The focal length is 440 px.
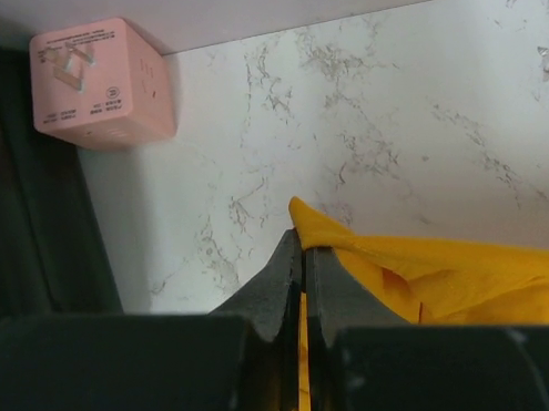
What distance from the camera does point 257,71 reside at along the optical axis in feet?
0.964

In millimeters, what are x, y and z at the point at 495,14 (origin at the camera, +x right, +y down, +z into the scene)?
(144, -124, 265)

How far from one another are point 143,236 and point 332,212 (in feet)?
0.425

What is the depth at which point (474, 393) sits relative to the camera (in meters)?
0.030

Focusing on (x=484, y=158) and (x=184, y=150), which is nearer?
(x=484, y=158)

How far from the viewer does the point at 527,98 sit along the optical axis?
0.260m

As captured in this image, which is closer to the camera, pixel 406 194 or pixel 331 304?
pixel 331 304

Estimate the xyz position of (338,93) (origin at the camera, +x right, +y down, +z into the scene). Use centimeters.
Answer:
(4.3, -7.4, 28.3)

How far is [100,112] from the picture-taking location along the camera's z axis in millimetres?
247

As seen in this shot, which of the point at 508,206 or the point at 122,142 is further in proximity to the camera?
the point at 122,142

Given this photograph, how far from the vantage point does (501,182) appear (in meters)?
0.262

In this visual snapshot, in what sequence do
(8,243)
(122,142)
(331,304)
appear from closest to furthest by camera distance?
(331,304) → (8,243) → (122,142)

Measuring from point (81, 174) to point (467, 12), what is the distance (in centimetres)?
27.3

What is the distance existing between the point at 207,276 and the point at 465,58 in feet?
0.728

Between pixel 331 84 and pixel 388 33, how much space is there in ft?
0.168

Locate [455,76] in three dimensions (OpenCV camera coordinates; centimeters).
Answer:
(11.7, -8.3, 26.9)

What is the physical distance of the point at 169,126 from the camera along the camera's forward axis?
0.293m

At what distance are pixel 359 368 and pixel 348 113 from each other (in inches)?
10.35

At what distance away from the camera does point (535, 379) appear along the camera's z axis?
0.100 ft

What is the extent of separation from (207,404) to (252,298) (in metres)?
0.058

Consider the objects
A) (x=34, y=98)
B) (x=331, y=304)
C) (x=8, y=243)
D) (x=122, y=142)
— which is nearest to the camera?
(x=331, y=304)

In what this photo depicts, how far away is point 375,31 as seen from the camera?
280 millimetres

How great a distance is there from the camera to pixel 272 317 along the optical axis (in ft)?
0.257
